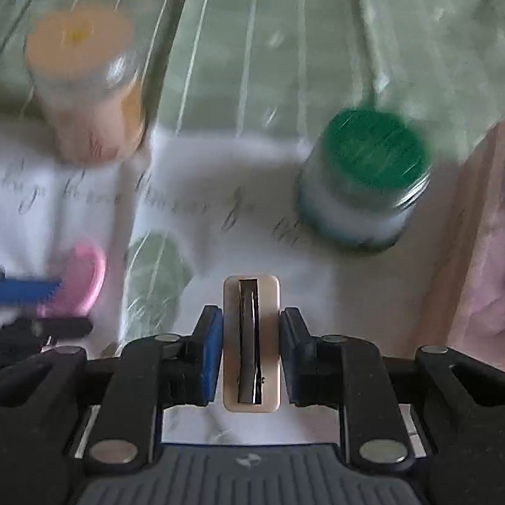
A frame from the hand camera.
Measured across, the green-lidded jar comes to 7.2 cm.
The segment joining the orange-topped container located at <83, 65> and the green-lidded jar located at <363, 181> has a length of 18.3 cm.
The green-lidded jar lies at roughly 26.0 cm from the camera.
